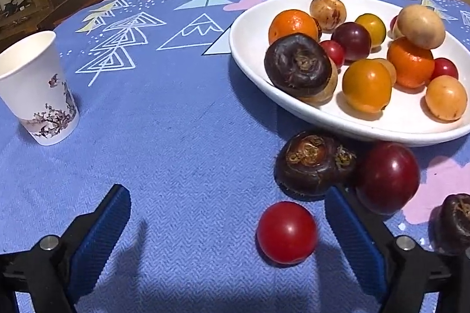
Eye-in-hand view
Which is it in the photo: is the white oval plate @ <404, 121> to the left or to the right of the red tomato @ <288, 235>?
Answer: right
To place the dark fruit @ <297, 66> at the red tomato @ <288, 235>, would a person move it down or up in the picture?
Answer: down
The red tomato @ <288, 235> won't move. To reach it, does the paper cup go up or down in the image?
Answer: down
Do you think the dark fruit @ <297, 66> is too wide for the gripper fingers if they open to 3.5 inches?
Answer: Nope.
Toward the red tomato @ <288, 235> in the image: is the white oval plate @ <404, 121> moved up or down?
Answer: down
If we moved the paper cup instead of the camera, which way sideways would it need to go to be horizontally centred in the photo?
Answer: right
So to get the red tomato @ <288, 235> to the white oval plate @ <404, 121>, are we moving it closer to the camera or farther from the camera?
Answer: farther
